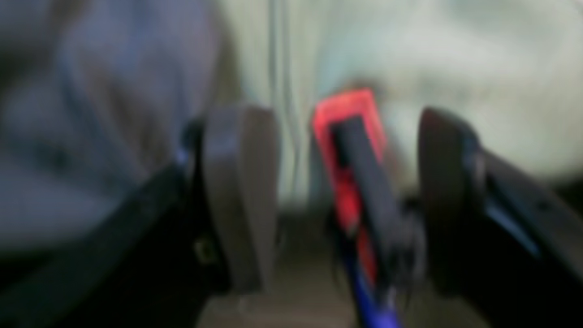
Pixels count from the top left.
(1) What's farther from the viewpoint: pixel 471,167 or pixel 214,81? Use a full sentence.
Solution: In terms of distance to the camera, between pixel 471,167 and pixel 214,81 the larger belongs to pixel 214,81.
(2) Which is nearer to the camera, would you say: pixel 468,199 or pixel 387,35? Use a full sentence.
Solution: Weighing pixel 468,199 against pixel 387,35 for camera distance, the nearer is pixel 468,199.
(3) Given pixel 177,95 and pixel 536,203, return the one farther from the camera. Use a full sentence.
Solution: From the camera's viewpoint, the farther of pixel 177,95 and pixel 536,203 is pixel 177,95.
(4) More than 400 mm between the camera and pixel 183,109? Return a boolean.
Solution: False
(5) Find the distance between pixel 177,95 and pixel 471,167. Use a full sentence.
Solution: Measured point to point, pixel 177,95 and pixel 471,167 are 162 mm apart.
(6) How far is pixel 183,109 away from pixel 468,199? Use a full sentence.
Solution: The distance separating pixel 183,109 and pixel 468,199 is roughly 159 mm.
